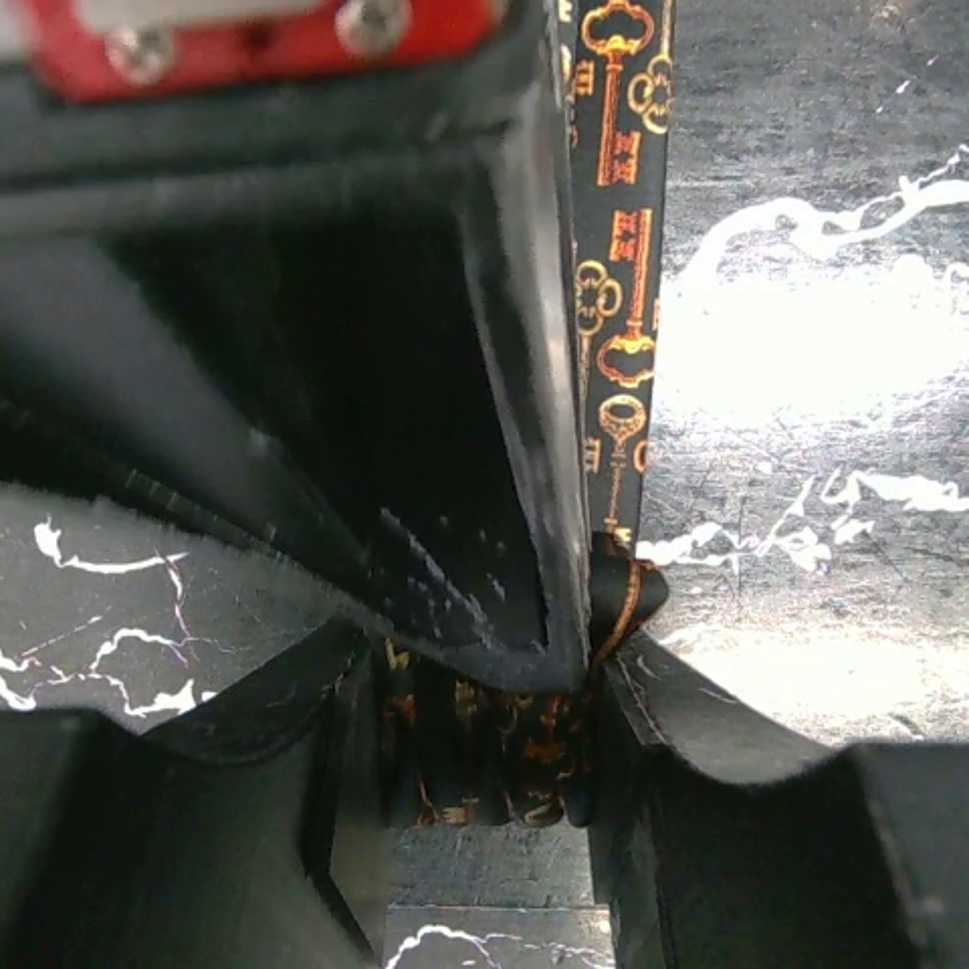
State the distance between the gripper fingertips and the small coil at 487,751. 4.6 cm
is the gripper right of the flat strip at 622,202
Yes or no? no
how far away is the flat strip at 622,202 from the camera in this shot 10.7 cm
